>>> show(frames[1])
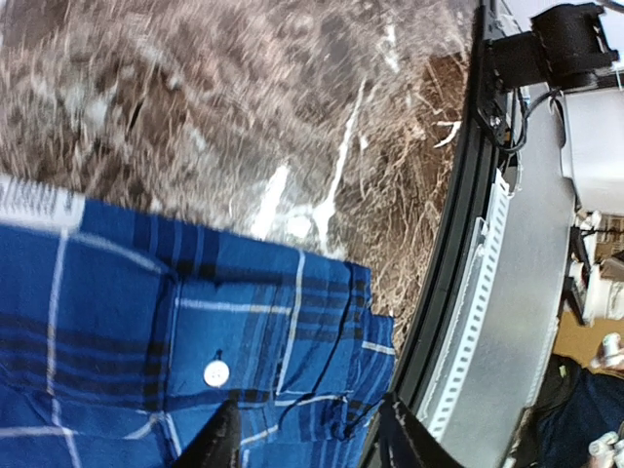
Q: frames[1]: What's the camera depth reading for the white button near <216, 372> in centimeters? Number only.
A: 14.0
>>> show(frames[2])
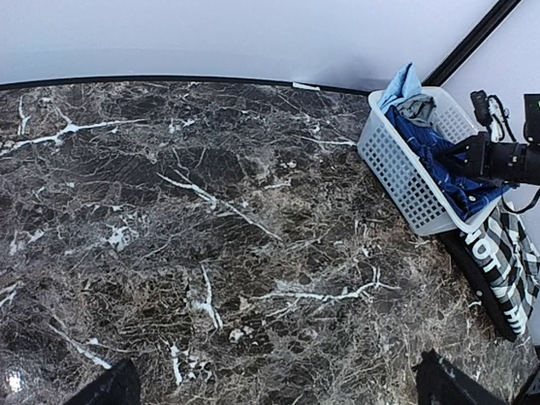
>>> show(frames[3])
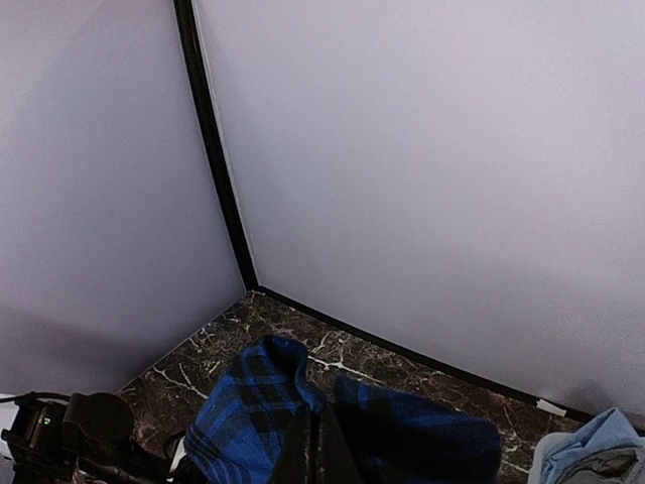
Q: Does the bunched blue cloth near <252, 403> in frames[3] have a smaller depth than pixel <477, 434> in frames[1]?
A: Yes.
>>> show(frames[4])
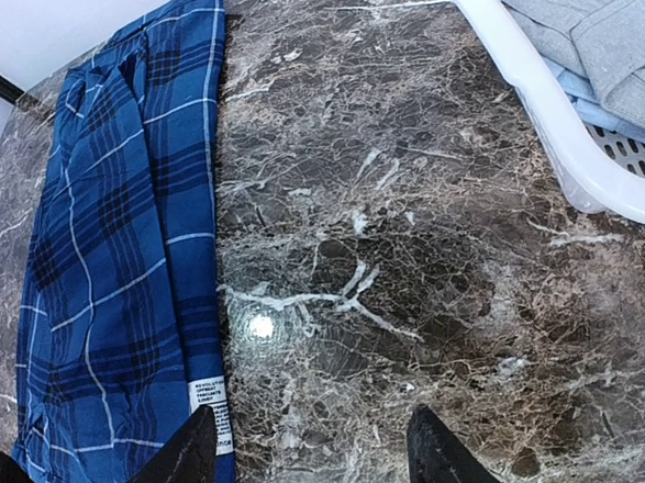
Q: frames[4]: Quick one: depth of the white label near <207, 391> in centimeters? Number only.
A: 21.3
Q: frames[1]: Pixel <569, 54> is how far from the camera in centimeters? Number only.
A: 21.4
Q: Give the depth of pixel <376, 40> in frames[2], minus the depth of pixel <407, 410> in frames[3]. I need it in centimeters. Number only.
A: 49.8
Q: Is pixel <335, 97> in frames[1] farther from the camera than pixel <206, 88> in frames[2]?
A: No.
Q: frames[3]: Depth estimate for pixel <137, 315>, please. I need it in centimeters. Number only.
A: 72.7
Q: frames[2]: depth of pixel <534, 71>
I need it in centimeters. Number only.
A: 54.0
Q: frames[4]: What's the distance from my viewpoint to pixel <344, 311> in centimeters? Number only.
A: 21.3
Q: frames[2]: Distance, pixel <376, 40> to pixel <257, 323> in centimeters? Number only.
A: 56.2
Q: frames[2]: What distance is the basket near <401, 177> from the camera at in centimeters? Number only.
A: 48.4
